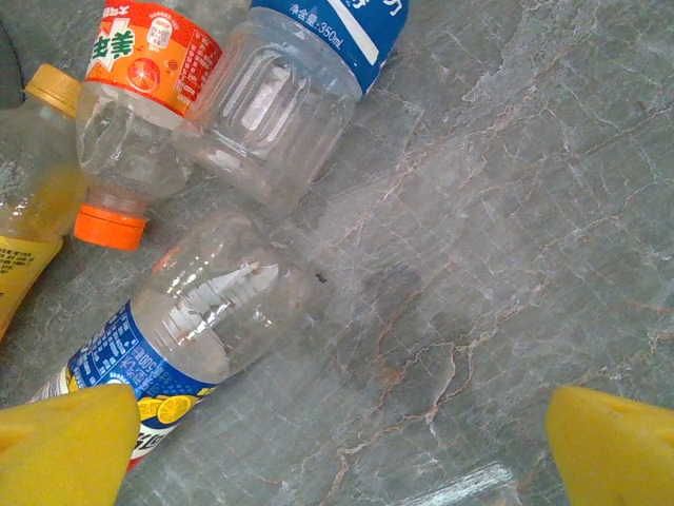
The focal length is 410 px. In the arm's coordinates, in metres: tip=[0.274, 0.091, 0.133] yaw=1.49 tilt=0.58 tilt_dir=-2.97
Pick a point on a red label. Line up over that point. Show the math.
Red label: pixel (151, 52)
Spot straight below the gripper: (379, 341)
Offset right in the image ≈ -0.095 m
Offset up in the image ≈ 0.132 m
Image right, in the arm's axes = (cos(yaw), sin(yaw)) = (cos(1.49), sin(1.49)) = (0.081, 0.997)
Image up, in the arm's axes = (-sin(yaw), cos(yaw)) = (-0.997, 0.081)
Move = offset right * image right + offset up * image up = -0.095 * (0.081, 0.997) + 0.132 * (-0.997, 0.081) = (-0.139, -0.084) m
New position = tip + move = (0.274, 0.091) + (-0.139, -0.084) = (0.135, 0.007) m
Length of the move = sqrt((-0.139)^2 + (-0.084)^2) = 0.162 m
Lined up before moving (within 0.02 m)? 0.162 >= 0.02, so no
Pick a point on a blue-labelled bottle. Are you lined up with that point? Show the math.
Blue-labelled bottle: pixel (272, 111)
Spot straight below the gripper: (379, 341)
Offset right in the image ≈ -0.040 m
Offset up in the image ≈ 0.102 m
Image right, in the arm's axes = (cos(yaw), sin(yaw)) = (cos(1.49), sin(1.49)) = (0.081, 0.997)
Image up, in the arm's axes = (-sin(yaw), cos(yaw)) = (-0.997, 0.081)
Move = offset right * image right + offset up * image up = -0.040 * (0.081, 0.997) + 0.102 * (-0.997, 0.081) = (-0.105, -0.032) m
New position = tip + move = (0.274, 0.091) + (-0.105, -0.032) = (0.169, 0.059) m
Length of the move = sqrt((-0.105)^2 + (-0.032)^2) = 0.110 m
Lined up (within 0.02 m)? 0.110 >= 0.02, so no
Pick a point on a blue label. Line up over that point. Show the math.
Blue label: pixel (361, 28)
Spot straight below the gripper: (379, 341)
Offset right in the image ≈ -0.002 m
Offset up in the image ≈ 0.138 m
Image right, in the arm's axes = (cos(yaw), sin(yaw)) = (cos(1.49), sin(1.49)) = (0.081, 0.997)
Image up, in the arm's axes = (-sin(yaw), cos(yaw)) = (-0.997, 0.081)
Move = offset right * image right + offset up * image up = -0.002 * (0.081, 0.997) + 0.138 * (-0.997, 0.081) = (-0.138, 0.009) m
New position = tip + move = (0.274, 0.091) + (-0.138, 0.009) = (0.136, 0.100) m
Length of the move = sqrt((-0.138)^2 + 0.009^2) = 0.138 m
Lined up before moving (within 0.02 m)? 0.138 >= 0.02, so no
